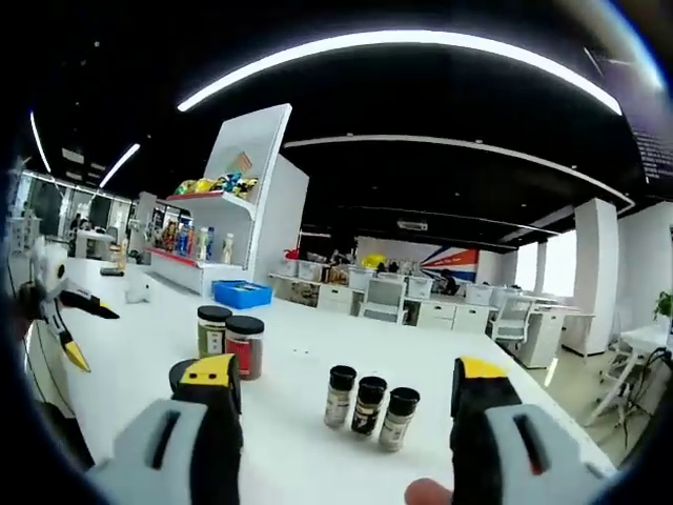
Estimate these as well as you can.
### How far back from the spot at pixel 392,326 is the spot at pixel 376,258 along the optical axis, in m? Answer in JSON.
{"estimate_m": 1.52}

### Let me know the depth of the spot at pixel 423,279. Give it in m. Answer in JSON.
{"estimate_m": 2.30}

### Checking: how far is the spot at pixel 291,189 from my camera right now, in m? Answer in JSON.
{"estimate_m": 3.47}

### If I'm looking through this camera, how far away is the spot at pixel 285,112, in m? Answer in JSON.
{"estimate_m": 1.31}

